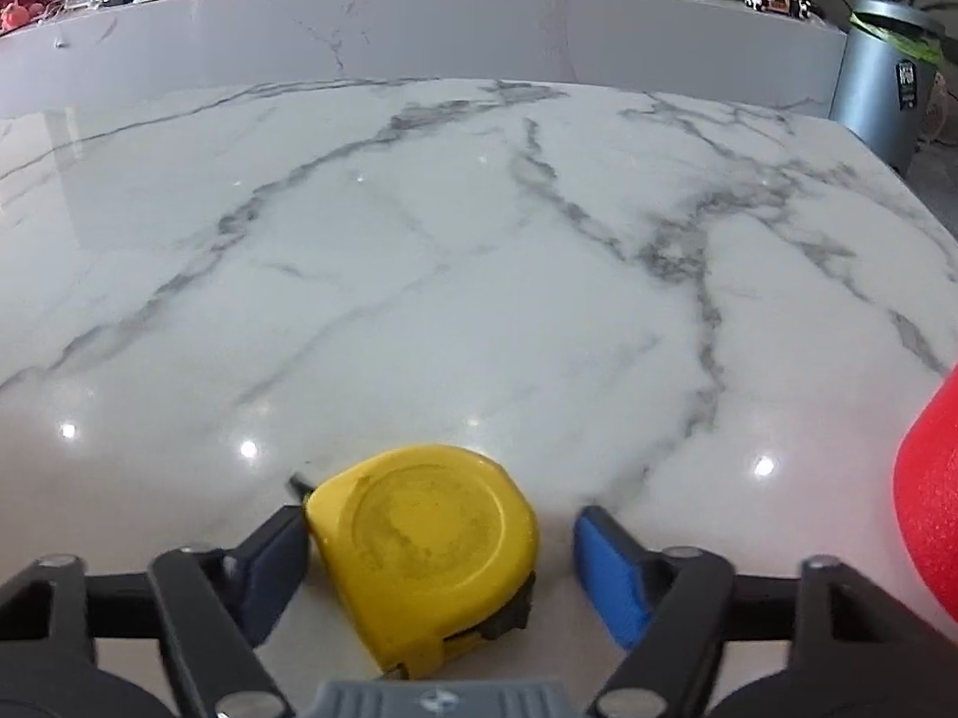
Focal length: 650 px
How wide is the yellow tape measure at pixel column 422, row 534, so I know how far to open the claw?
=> 4.4cm
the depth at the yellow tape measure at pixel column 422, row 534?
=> 13.4cm
